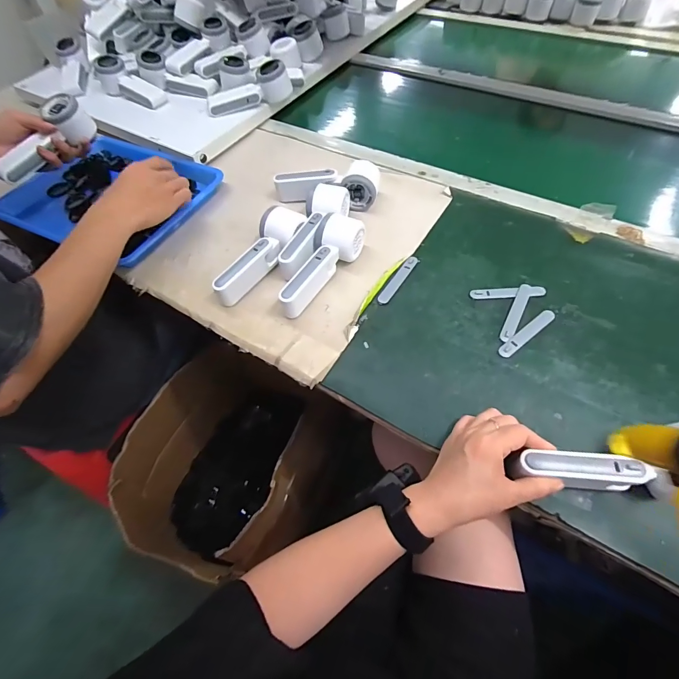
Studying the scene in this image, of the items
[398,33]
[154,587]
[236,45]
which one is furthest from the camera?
[398,33]

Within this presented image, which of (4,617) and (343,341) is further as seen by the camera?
(4,617)

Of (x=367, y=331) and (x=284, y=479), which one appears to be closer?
(x=367, y=331)

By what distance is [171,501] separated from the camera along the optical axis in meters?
0.87

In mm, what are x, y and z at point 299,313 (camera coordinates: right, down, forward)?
(-53, -34, 479)

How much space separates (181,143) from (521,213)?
607 mm

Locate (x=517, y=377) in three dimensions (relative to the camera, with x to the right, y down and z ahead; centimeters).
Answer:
(20.5, 4.4, 41.8)

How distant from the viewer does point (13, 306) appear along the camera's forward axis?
428 millimetres

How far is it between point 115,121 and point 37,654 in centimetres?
115.1

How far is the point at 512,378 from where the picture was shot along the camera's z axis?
0.42m

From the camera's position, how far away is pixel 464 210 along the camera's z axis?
1.859ft

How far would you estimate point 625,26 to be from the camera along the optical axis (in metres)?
0.93

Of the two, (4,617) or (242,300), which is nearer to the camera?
(242,300)

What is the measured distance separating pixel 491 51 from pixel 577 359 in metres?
1.14

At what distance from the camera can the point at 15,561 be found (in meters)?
0.94

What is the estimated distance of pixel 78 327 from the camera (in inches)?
16.50

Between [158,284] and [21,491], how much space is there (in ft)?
3.37

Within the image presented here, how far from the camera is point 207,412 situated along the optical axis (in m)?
0.94

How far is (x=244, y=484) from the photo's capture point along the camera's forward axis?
90.6 centimetres

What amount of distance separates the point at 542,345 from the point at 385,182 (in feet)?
1.19

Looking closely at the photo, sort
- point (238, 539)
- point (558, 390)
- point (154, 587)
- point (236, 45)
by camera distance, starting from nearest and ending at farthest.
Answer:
1. point (558, 390)
2. point (238, 539)
3. point (236, 45)
4. point (154, 587)

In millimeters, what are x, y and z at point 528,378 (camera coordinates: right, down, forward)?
(216, 44, 416)

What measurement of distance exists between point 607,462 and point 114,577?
107.1 cm
